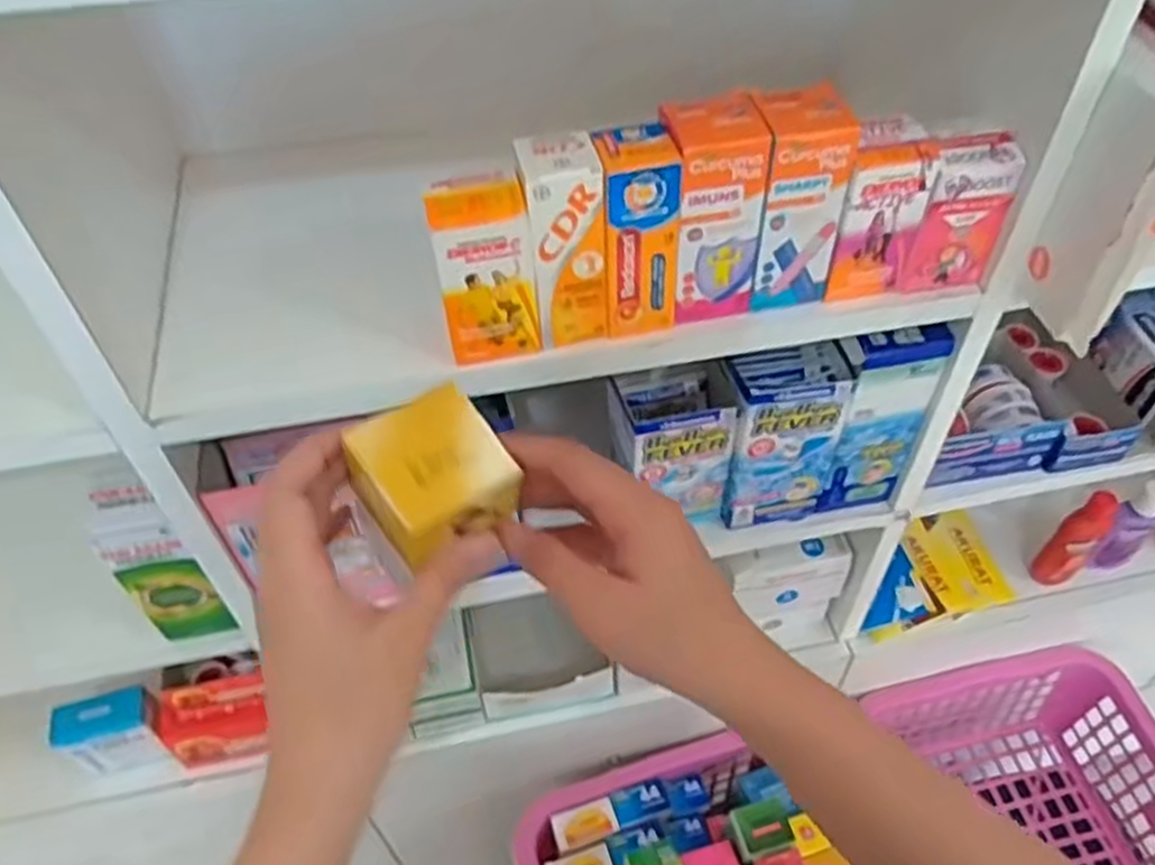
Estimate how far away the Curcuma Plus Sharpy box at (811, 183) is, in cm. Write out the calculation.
Endpoints: (807, 86), (804, 303)
Real span ≈ 11.9 cm
Span in the image = √((807 - 804)² + (303 - 86)²) = 217 px
Focal length ≈ 870 px
Depth = focal length × real span / span in the image = 870 × 11.9 / 217 = 47.7 cm
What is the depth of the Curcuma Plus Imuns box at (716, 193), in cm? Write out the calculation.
Endpoints: (715, 96), (732, 315)
Real span ≈ 11.8 cm
Span in the image = √((732 - 715)² + (315 - 96)²) = 220 px
Depth = focal length × real span / span in the image = 870 × 11.8 / 220 = 46.7 cm
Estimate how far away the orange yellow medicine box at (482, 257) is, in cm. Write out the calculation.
Endpoints: (468, 177), (504, 358)
Real span ≈ 9.6 cm
Span in the image = √((504 - 468)² + (358 - 177)²) = 185 px
Depth = focal length × real span / span in the image = 870 × 9.6 / 185 = 45.1 cm
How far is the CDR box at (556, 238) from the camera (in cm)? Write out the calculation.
Endpoints: (554, 134), (586, 341)
Real span ≈ 10.9 cm
Span in the image = √((586 - 554)² + (341 - 134)²) = 209 px
Depth = focal length × real span / span in the image = 870 × 10.9 / 209 = 45.4 cm
